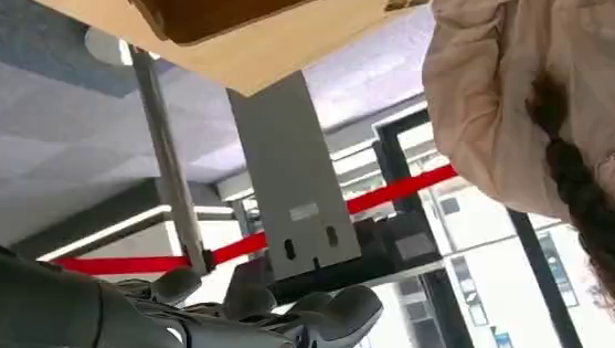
### Distance from camera: which is greater, point <136, 249> or point <16, 62>?
Point <136, 249>

### Compare point <362, 101> with point <210, 63>: which one is closer to the camera?
Point <210, 63>

### Looking at this photo, what's the depth of point <479, 18>?
About 0.84 meters

